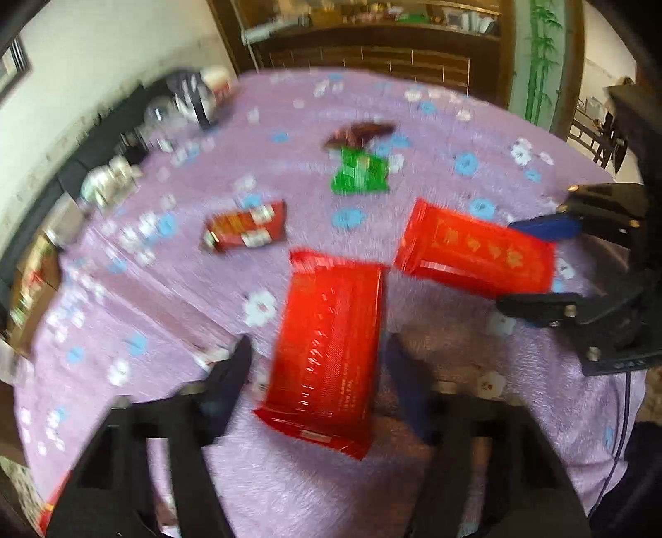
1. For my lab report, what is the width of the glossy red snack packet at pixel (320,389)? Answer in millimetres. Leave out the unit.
54
